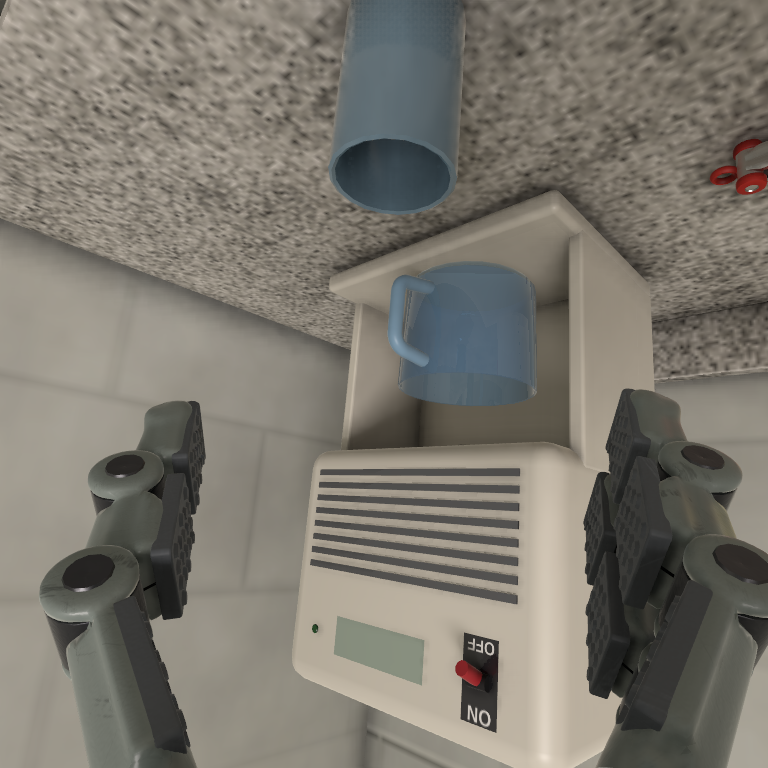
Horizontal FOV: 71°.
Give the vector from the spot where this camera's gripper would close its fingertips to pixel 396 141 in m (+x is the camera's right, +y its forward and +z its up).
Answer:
(0.002, 0.141, 0.147)

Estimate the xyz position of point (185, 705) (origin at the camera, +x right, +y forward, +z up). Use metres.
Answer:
(-0.221, 0.595, -0.358)

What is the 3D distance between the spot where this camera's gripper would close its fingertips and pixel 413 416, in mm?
457

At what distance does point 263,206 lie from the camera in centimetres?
44.6

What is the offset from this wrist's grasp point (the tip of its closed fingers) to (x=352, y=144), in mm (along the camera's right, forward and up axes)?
(-18, 83, 119)

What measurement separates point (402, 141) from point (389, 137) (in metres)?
0.070

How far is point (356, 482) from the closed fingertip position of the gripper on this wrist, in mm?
308

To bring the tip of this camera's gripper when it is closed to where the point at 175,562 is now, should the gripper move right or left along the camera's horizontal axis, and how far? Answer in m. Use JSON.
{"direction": "left", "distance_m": 0.043}

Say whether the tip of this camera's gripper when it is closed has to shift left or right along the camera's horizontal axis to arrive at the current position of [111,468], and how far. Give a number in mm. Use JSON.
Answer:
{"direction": "left", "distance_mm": 62}

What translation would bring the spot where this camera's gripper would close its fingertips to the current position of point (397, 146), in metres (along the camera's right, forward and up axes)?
(0.003, 0.140, 0.144)

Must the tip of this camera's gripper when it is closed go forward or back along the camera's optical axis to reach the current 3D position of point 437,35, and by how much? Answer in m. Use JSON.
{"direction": "forward", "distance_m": 0.094}

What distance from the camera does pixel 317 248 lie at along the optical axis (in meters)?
0.508

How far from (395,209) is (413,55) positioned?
0.069 m

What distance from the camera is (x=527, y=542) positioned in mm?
329

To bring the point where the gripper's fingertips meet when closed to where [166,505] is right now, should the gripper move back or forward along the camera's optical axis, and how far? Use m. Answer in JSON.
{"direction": "back", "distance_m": 0.038}

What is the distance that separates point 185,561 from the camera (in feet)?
0.349

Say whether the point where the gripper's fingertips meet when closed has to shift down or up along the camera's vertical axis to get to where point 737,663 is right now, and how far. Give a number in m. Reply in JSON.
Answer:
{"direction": "down", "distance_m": 0.020}

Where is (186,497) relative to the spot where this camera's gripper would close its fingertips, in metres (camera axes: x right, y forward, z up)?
(-0.046, -0.032, -0.007)

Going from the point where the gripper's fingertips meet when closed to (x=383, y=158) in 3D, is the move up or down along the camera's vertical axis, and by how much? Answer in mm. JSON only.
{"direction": "up", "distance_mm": 136}

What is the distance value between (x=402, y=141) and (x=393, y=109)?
0.064 m
